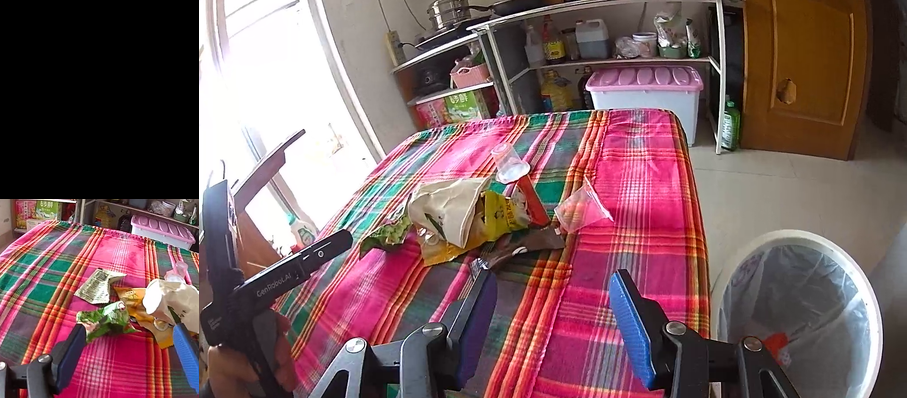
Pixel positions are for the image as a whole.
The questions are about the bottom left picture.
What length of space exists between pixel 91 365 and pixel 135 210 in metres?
1.425

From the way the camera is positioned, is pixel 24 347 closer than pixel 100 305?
Yes

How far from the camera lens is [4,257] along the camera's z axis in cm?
29.2

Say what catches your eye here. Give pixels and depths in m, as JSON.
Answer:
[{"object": "table", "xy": [0, 300], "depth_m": 0.217}, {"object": "white crumpled bag", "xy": [177, 307], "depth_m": 0.193}, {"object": "green wrapper", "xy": [106, 321], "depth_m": 0.173}, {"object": "grey-green sachet", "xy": [98, 284], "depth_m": 0.265}]

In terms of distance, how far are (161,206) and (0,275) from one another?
134.7 centimetres

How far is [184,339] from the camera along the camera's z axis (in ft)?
0.293

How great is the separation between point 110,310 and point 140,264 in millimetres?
176

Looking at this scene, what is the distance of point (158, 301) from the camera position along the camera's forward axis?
0.188 m

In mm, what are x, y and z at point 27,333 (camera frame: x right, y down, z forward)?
(-93, 45, 188)

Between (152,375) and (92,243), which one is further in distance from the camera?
(92,243)

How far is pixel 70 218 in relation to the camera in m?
1.248

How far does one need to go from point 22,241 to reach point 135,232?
0.974 m

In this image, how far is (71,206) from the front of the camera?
1164mm

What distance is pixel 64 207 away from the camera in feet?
3.889

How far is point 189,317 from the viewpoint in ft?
0.627

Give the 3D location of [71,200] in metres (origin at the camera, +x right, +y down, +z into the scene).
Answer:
(-0.242, -0.714, 1.033)

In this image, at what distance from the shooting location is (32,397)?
5.3 centimetres

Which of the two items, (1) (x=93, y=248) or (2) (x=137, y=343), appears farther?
(1) (x=93, y=248)
